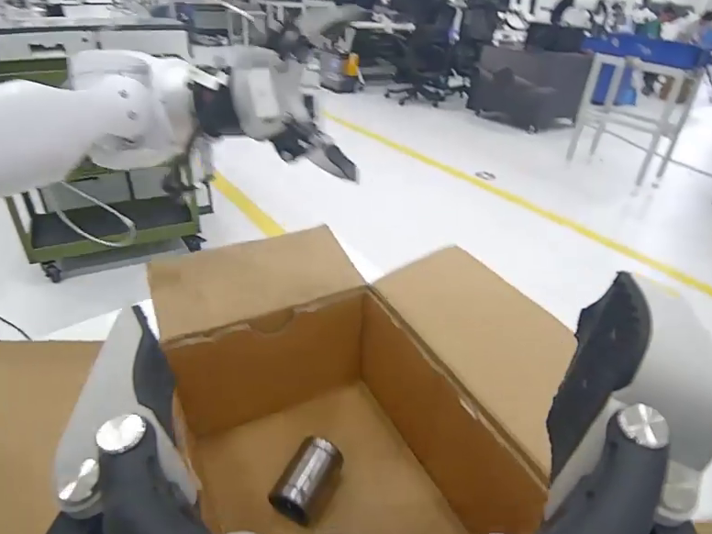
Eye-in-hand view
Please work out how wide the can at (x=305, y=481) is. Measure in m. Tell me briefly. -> In reality, the can at (x=305, y=481) is 0.055 meters wide.
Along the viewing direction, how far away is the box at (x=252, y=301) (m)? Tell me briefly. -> From the lens, the box at (x=252, y=301) is about 0.463 meters away.
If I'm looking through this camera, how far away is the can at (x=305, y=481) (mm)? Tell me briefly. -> The can at (x=305, y=481) appears at a camera distance of 429 millimeters.
